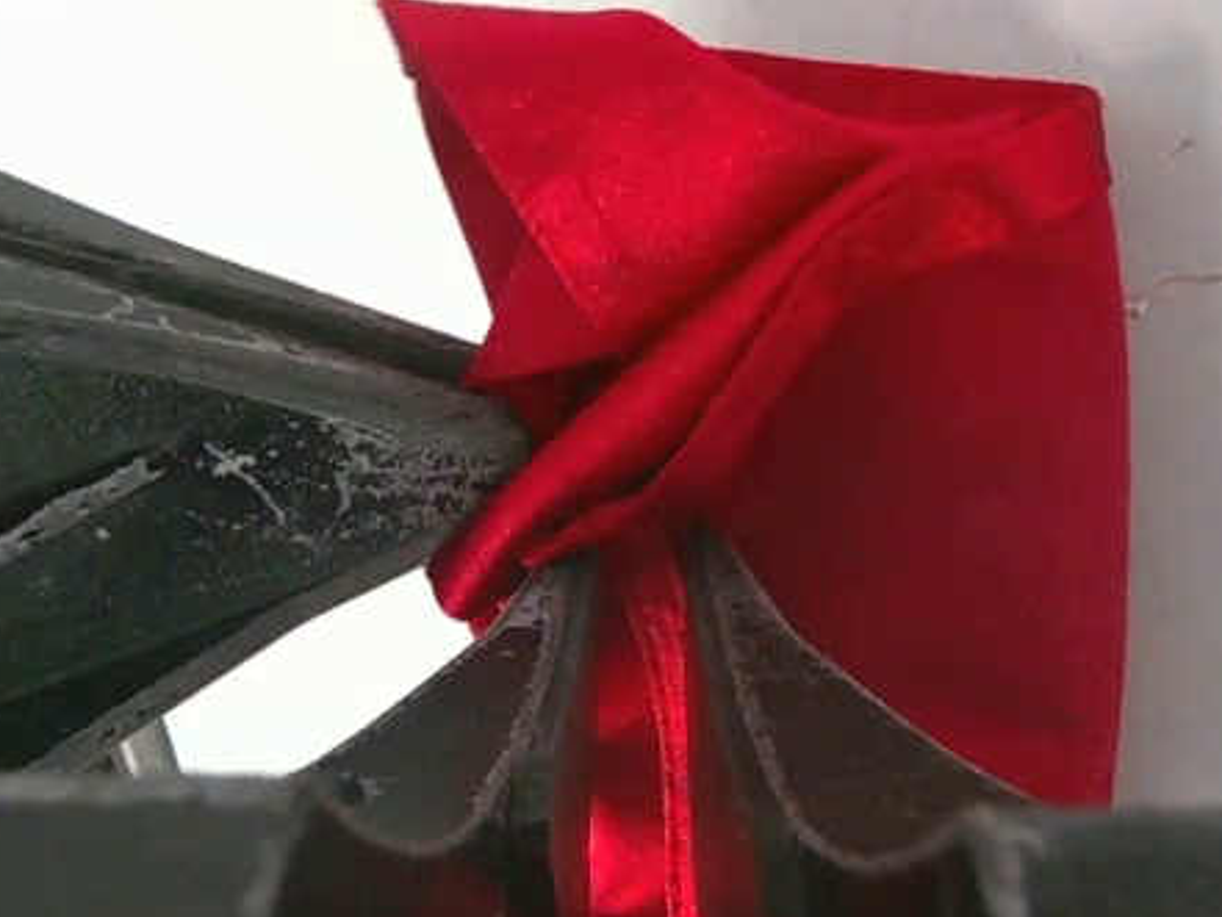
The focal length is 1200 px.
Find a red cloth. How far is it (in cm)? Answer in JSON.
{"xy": [793, 245], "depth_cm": 11.5}
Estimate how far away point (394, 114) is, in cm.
22.0
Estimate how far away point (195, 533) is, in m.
0.115
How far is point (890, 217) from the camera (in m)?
0.117
